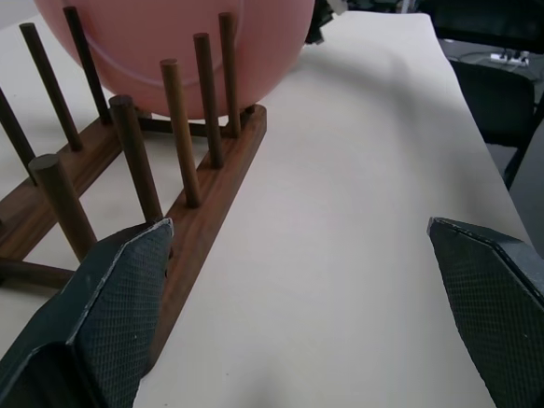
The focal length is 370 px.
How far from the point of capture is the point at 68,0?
8.80 inches

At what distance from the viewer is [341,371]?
14.9 cm

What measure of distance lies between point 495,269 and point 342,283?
0.112 m

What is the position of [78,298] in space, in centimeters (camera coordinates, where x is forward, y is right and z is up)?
(6.1, -3.3, -1.6)

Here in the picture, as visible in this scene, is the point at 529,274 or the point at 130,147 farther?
the point at 130,147

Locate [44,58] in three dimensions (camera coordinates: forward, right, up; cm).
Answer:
(20.3, -12.9, 8.2)

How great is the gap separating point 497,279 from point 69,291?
0.264ft

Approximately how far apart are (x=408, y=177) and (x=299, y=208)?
0.269 feet

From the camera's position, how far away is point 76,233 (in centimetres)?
10.4

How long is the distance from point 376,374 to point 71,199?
0.129 metres

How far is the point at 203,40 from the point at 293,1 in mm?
62

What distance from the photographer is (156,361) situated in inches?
5.90

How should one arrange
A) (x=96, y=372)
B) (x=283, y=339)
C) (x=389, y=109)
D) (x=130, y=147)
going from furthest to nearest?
(x=389, y=109) → (x=283, y=339) → (x=130, y=147) → (x=96, y=372)

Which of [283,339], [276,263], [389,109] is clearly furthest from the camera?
[389,109]

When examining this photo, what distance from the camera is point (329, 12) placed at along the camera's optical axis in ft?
1.173

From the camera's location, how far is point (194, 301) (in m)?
0.174

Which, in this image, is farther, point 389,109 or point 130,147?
point 389,109

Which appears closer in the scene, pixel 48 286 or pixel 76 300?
pixel 76 300

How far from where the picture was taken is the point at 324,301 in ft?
0.574

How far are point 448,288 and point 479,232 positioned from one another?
0.064 ft

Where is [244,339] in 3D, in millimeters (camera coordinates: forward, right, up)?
(160, -12, -58)

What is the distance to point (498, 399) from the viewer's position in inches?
2.92

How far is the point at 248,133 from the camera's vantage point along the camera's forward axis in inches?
10.14
